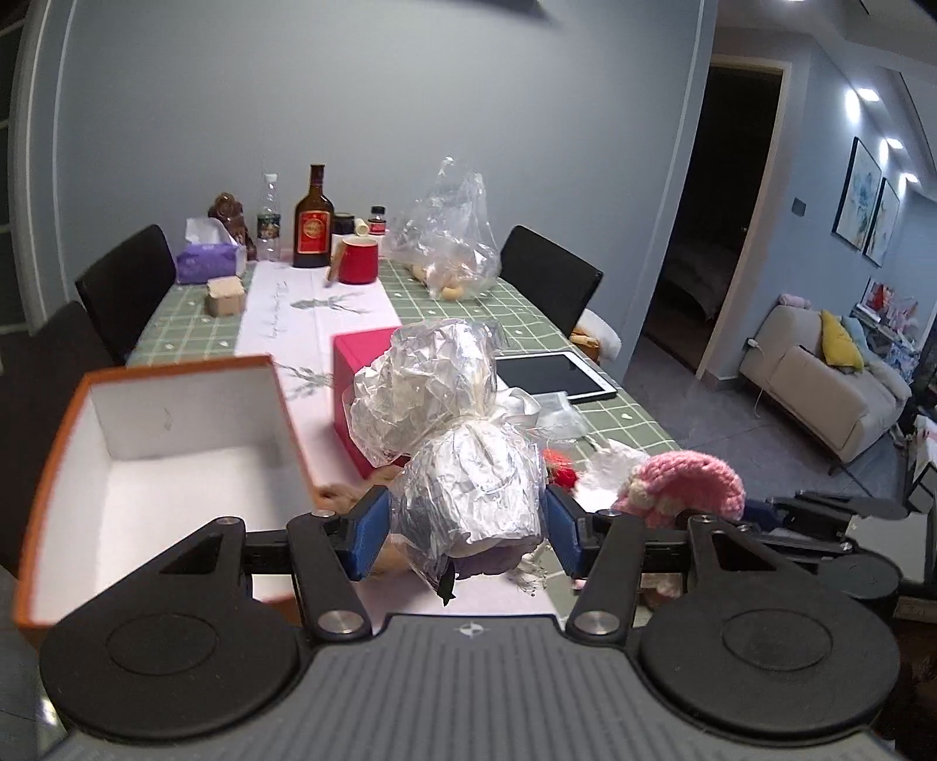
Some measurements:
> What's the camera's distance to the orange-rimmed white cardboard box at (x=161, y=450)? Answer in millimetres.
398 mm
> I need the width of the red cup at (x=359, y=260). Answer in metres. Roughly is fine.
0.08 m
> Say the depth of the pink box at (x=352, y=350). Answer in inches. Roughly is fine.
18 in
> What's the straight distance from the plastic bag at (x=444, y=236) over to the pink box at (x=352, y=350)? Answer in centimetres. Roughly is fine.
53 cm
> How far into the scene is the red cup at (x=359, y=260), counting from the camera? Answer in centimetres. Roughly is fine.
90 cm
